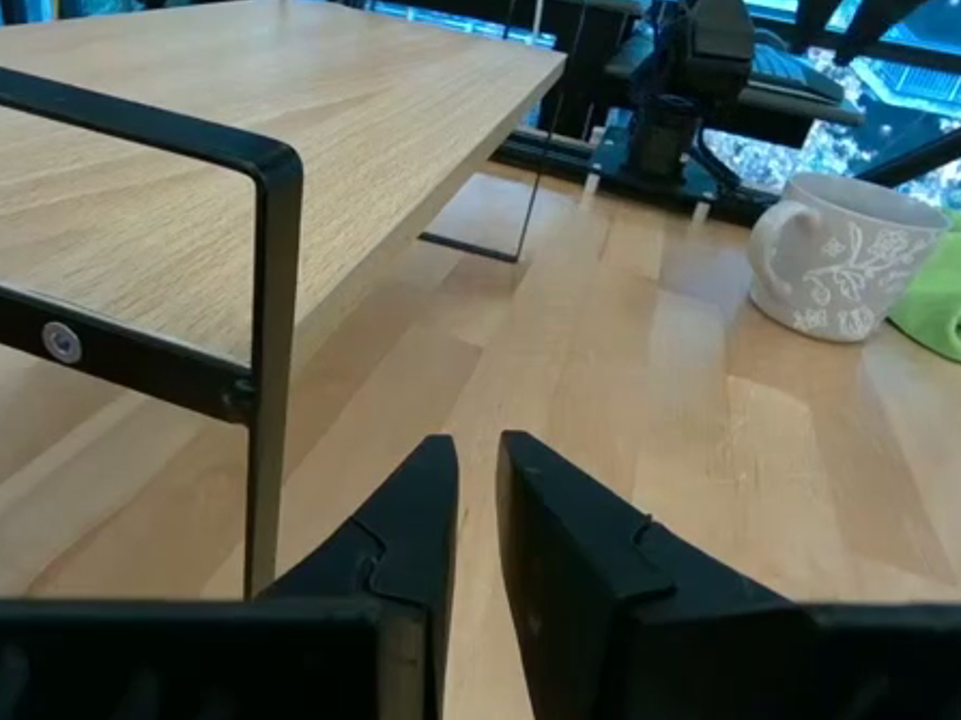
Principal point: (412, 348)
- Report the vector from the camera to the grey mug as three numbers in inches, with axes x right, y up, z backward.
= (11.4, 3.0, -18.1)
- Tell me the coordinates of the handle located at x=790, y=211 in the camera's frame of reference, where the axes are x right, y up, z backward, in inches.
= (10.3, 3.8, -18.9)
